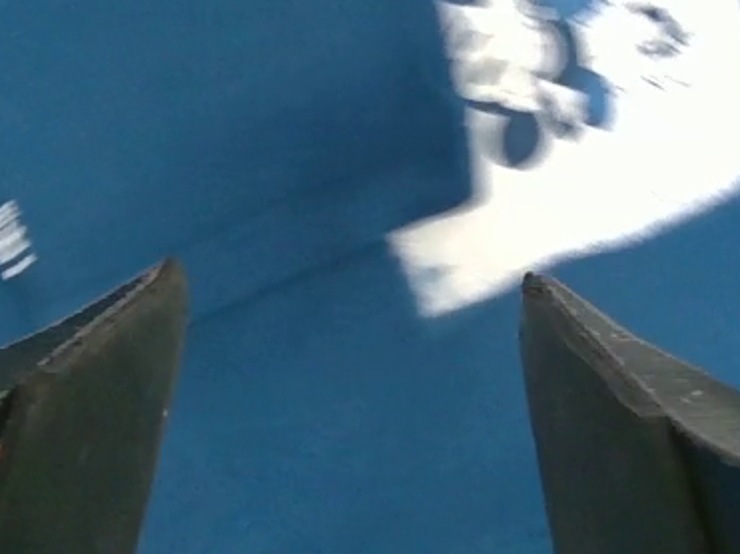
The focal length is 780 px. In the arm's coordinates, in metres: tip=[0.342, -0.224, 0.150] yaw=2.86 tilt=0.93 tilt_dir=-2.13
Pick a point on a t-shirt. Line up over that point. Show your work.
T-shirt: pixel (334, 10)
Spot straight below the gripper: (237, 245)
Gap right in the image ≈ 0.032 m
Gap up in the image ≈ 0.083 m
Image right, in the arm's axes = (cos(yaw), sin(yaw)) = (cos(2.86), sin(2.86)) = (-0.961, 0.278)
Image up, in the arm's axes = (-sin(yaw), cos(yaw)) = (-0.278, -0.961)
Move = gap right × image right + gap up × image up = 0.032 × (-0.961, 0.278) + 0.083 × (-0.278, -0.961) = (-0.054, -0.071) m
Target = tip + move = (0.342, -0.224) + (-0.054, -0.071) = (0.288, -0.295) m
Length of the move = √((-0.054)² + (-0.071)²) = 0.089 m
Lined up before moving (within 0.02 m)? 0.089 ≥ 0.02, so no
